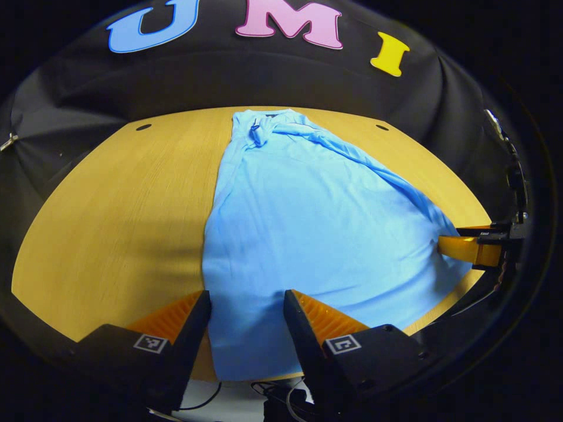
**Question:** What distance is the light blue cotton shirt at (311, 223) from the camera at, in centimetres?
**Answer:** approximately 20.5cm

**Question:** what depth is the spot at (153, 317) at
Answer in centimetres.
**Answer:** approximately 7.8cm

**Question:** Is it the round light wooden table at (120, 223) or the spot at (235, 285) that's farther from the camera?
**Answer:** the round light wooden table at (120, 223)

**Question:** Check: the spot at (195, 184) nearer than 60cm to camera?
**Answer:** yep

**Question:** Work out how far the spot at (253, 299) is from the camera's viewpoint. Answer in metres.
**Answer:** approximately 0.139m

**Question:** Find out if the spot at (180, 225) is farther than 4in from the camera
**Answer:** yep

